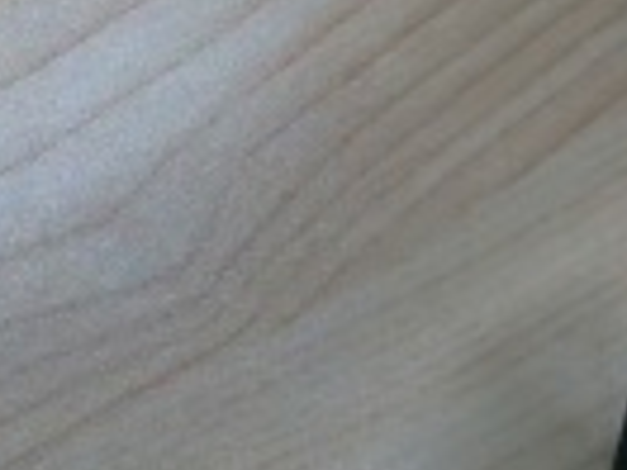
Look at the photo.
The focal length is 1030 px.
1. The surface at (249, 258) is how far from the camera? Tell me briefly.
Looking through the camera, the surface at (249, 258) is about 10.5 centimetres away.
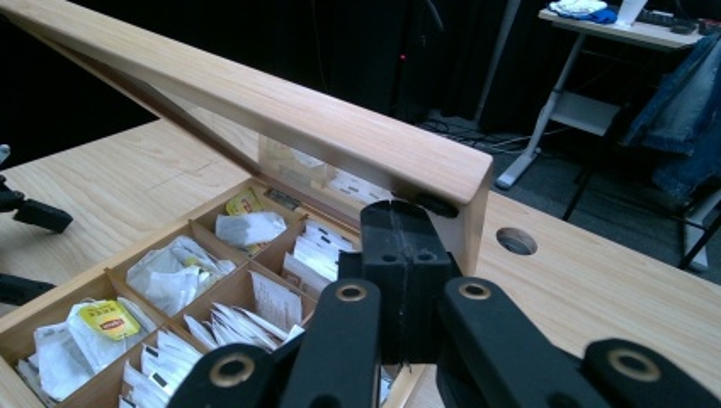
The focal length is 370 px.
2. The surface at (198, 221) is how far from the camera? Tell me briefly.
Looking through the camera, the surface at (198, 221) is about 31.0 centimetres away.
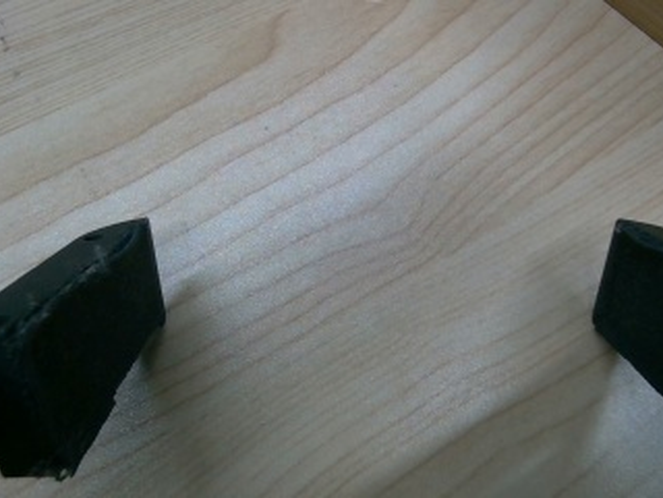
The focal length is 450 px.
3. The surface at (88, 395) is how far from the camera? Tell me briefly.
Looking through the camera, the surface at (88, 395) is about 6.6 centimetres away.
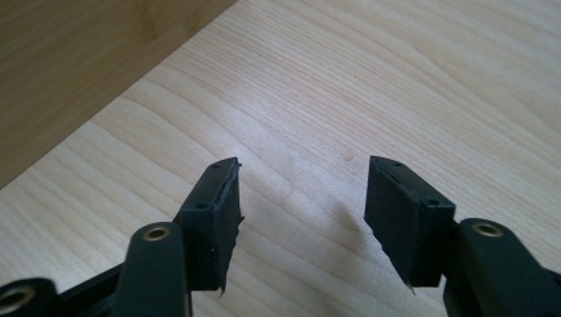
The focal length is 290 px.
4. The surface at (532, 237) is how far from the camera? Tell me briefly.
Looking through the camera, the surface at (532, 237) is about 11.5 centimetres away.
